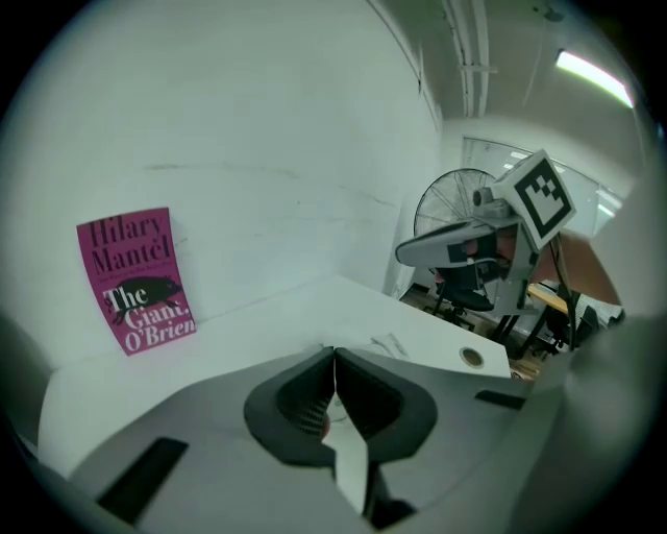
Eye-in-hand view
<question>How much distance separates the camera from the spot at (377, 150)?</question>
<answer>around 576 mm</answer>
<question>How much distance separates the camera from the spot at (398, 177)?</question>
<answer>around 812 mm</answer>
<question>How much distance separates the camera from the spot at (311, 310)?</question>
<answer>around 393 mm</answer>
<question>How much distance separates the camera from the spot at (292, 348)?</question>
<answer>around 275 mm</answer>
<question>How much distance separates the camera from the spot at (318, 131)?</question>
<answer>around 347 mm</answer>
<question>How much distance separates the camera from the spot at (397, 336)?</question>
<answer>around 325 mm</answer>
